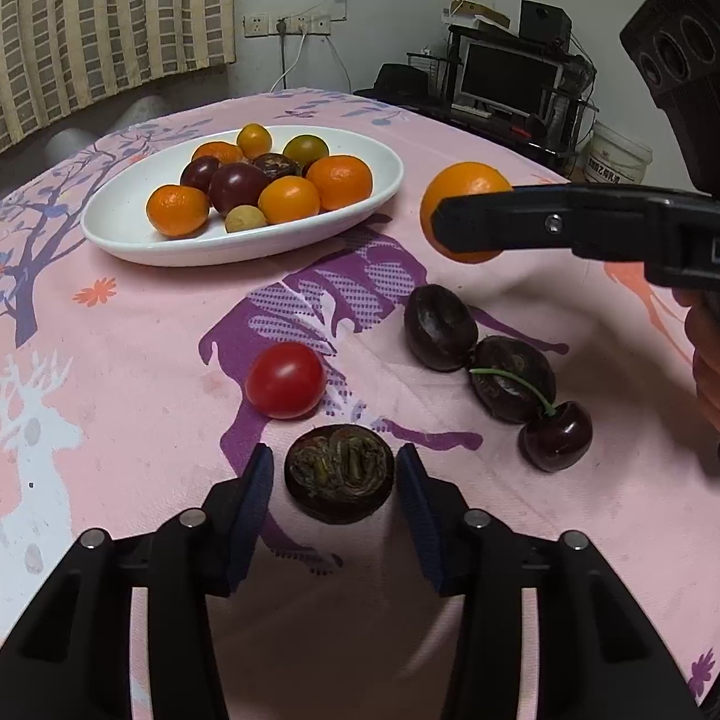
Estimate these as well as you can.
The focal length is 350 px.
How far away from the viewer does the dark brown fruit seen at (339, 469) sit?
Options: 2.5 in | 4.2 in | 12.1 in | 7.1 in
4.2 in
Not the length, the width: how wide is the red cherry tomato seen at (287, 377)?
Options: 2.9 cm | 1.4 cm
2.9 cm
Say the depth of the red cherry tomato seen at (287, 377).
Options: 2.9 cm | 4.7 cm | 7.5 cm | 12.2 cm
12.2 cm
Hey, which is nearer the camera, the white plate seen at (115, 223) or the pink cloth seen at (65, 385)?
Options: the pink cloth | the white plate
the pink cloth
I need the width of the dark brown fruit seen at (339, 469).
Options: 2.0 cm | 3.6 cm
3.6 cm
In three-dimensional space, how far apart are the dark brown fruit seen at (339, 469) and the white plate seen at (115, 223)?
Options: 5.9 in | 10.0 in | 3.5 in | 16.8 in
10.0 in
